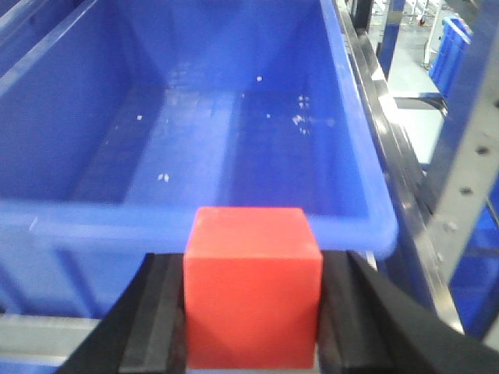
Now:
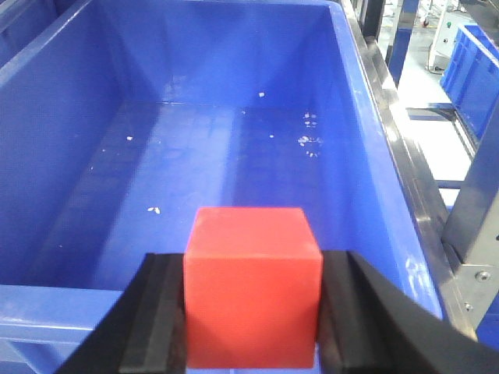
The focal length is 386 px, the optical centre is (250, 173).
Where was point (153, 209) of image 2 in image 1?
[163, 177]
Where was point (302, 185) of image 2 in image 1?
[296, 157]
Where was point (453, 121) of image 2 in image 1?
[441, 110]
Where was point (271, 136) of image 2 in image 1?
[268, 116]
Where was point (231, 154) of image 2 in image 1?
[231, 131]
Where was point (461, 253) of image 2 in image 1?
[431, 208]
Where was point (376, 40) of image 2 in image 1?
[366, 32]
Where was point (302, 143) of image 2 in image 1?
[296, 122]
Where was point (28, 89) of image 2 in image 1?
[55, 67]
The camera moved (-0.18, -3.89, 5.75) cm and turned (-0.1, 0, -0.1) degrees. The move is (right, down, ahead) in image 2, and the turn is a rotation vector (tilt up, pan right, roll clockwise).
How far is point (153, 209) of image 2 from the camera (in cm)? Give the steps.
Match in image 1: (163, 177)
Lens distortion: small
Corrected for the turn = (163, 177) rotated by (0.1, 0, 0.1) degrees = (163, 176)
Disparity in y = 176 - 209 = -33 px
Pixels from centre = 176 - 173 = 3 px
Depth = (focal length * move down - pixels from centre * move ahead) / disparity = (386 * (-3.89) - 3 * 5.75) / (-33) = (-1501.54 - 17.25) / (-33) = -1518.79 / (-33) = 46.0 cm
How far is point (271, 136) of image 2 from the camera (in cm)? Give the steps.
Match in image 1: (268, 116)
Lens distortion: small
Corrected for the turn = (268, 116) rotated by (0.1, 0, 0.1) degrees = (268, 115)
Disparity in y = 115 - 136 = -21 px
Pixels from centre = 115 - 173 = -58 px
Depth = (focal length * move down - pixels from centre * move ahead) / disparity = (386 * (-3.89) - (-58) * 5.75) / (-21) = (-1501.54 - (-333.5)) / (-21) = -1168.04 / (-21) = 55.6 cm
